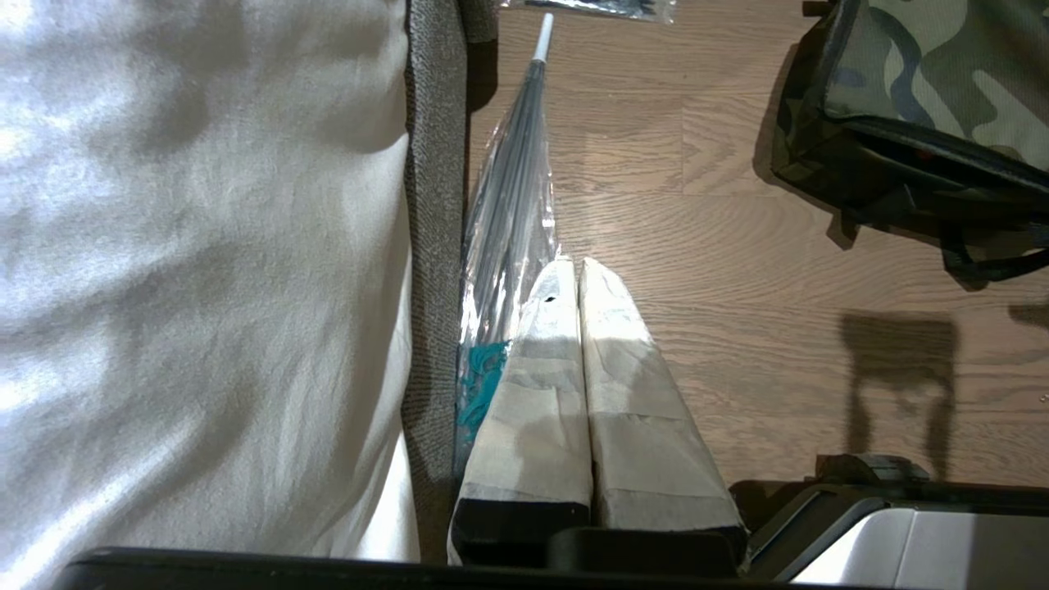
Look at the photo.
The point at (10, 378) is 21.2 in above the floor.
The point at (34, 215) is 21.2 in above the floor.
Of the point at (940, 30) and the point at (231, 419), the point at (940, 30) is lower.
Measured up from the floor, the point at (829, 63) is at 6.2 in.
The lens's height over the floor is 24.8 in.
